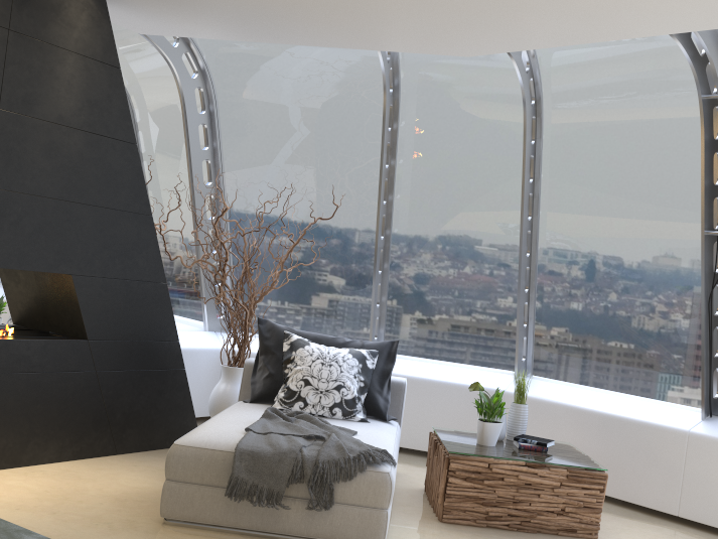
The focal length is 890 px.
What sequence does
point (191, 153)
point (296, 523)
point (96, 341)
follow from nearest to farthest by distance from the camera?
point (296, 523) → point (96, 341) → point (191, 153)

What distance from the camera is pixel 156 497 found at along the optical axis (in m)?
5.03

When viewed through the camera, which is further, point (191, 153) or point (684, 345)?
point (191, 153)

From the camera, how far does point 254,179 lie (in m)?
7.69

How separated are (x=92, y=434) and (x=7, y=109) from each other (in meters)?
2.08

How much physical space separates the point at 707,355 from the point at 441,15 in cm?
288

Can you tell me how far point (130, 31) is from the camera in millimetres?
6878

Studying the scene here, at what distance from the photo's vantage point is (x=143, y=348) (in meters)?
6.04

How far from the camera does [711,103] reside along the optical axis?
5661 millimetres

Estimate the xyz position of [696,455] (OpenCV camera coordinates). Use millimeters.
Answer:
(2232, 1233, 5800)

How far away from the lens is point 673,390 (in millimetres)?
6479

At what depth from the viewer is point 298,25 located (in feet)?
18.8

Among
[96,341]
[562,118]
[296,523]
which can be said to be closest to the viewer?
[296,523]

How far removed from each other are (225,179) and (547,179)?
9.02ft

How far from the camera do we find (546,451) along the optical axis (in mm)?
5566

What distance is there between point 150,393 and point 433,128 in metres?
3.00

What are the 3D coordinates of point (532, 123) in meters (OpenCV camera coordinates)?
(1.35, -1.13, 6.91)

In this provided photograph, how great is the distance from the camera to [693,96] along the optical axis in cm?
593

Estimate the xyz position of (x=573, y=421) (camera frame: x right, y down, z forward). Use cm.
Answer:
(158, 112, 649)

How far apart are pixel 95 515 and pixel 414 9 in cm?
321

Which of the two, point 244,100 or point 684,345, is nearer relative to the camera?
point 684,345

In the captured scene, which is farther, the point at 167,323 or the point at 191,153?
the point at 191,153

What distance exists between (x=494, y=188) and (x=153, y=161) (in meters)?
2.73
